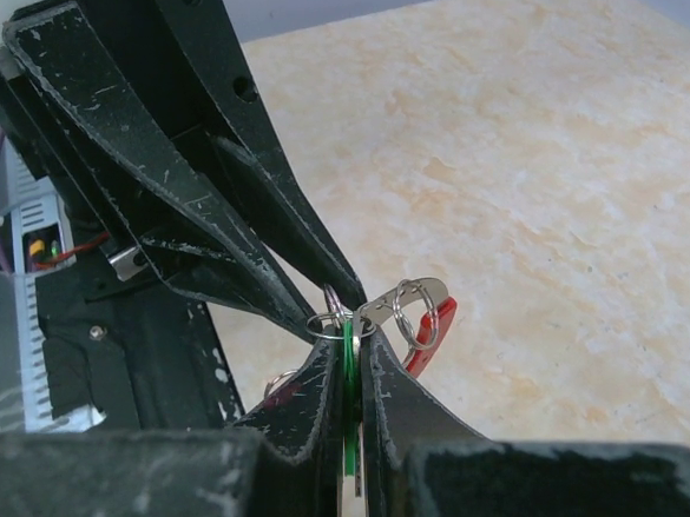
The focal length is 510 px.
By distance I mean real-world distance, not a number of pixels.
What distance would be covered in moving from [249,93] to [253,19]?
58.6 cm

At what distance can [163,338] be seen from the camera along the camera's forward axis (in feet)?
1.240

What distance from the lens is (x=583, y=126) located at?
53.2cm

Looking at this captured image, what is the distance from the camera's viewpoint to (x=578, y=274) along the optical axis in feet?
1.333

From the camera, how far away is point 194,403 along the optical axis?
346mm

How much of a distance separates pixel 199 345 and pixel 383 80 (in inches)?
15.01

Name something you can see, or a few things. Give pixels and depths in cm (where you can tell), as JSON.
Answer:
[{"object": "small split ring", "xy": [329, 326]}, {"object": "green-headed key", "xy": [347, 359], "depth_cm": 11.7}, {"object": "red sleeve", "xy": [427, 331]}]

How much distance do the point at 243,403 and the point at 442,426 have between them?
29.0 centimetres

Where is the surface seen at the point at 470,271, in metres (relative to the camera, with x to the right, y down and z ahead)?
(0.103, 0.011, 0.412)

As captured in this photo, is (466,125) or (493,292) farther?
(466,125)

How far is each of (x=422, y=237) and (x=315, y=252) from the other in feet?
0.914

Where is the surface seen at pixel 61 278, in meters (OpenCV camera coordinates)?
(-0.223, 0.016, 0.413)

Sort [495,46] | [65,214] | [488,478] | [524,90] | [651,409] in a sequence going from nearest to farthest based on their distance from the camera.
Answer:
1. [488,478]
2. [651,409]
3. [65,214]
4. [524,90]
5. [495,46]

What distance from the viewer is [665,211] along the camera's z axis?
1.472 ft

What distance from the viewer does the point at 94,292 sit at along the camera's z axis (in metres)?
0.401

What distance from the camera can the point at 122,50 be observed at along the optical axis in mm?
168

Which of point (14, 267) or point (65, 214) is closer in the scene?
point (14, 267)

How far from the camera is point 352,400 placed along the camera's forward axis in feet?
0.364
